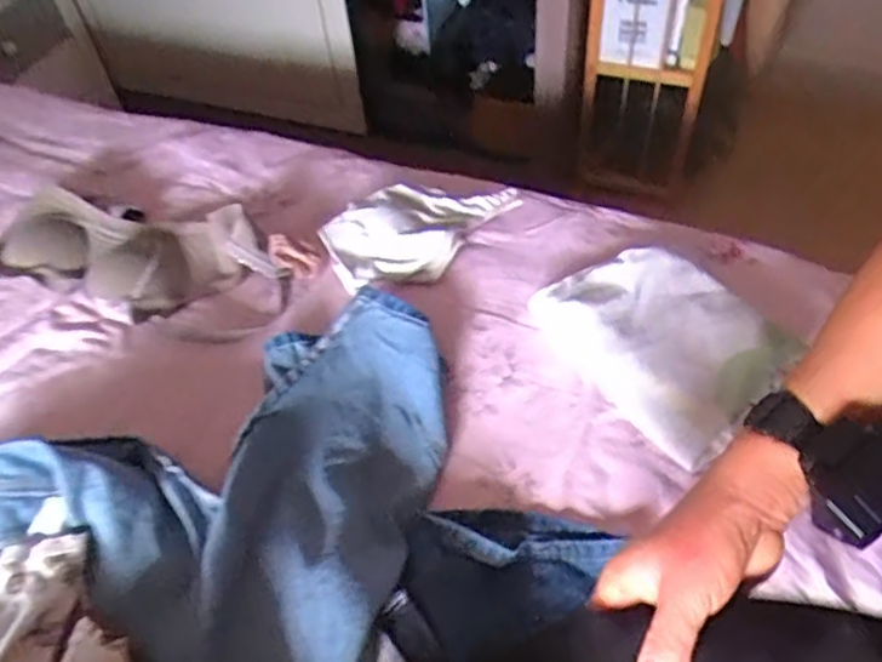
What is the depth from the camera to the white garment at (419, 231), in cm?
91.2
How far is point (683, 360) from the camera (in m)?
0.764
